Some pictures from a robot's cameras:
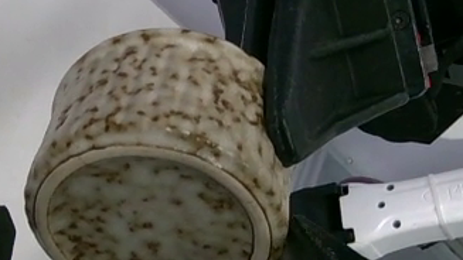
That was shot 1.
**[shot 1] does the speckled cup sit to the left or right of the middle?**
left

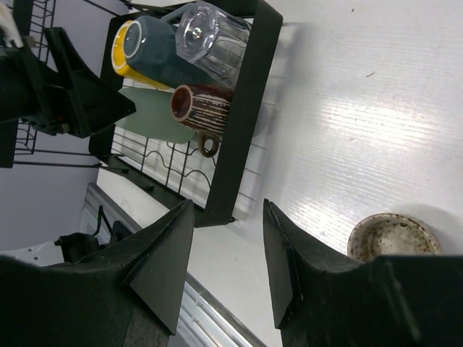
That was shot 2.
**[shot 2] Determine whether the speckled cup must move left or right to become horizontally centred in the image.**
left

